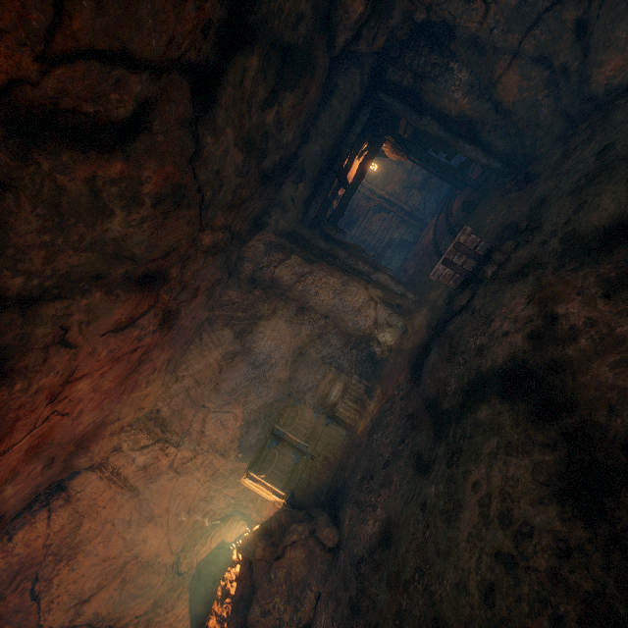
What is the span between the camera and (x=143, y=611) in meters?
7.10

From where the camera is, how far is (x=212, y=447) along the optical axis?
381 inches

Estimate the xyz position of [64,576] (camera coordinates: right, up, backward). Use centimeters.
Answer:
(-516, -542, -648)

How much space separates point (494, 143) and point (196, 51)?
315 inches

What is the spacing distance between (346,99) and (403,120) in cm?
225

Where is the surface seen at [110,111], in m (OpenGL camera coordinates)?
(-1.74, 1.74, -2.69)

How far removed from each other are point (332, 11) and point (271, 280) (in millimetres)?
6126

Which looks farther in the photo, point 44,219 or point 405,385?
point 405,385

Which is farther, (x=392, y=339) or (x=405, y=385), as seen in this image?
(x=392, y=339)

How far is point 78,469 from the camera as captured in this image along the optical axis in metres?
7.00

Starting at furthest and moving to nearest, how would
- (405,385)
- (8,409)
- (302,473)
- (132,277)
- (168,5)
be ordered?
1. (302,473)
2. (405,385)
3. (132,277)
4. (8,409)
5. (168,5)

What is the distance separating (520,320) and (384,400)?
13.0ft

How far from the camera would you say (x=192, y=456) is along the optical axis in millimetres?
8836

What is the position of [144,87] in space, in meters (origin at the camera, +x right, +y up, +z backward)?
(-1.51, 2.01, -2.79)

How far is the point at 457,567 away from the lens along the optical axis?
2830 millimetres

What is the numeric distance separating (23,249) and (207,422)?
7.89 meters

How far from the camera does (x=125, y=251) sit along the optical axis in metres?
4.26

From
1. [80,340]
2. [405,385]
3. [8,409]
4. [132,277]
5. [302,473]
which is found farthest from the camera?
[302,473]

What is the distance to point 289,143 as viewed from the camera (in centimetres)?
702

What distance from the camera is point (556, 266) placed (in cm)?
398

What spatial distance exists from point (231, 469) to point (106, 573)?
11.7 ft

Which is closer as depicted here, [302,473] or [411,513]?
[411,513]

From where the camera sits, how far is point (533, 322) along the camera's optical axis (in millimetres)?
3637
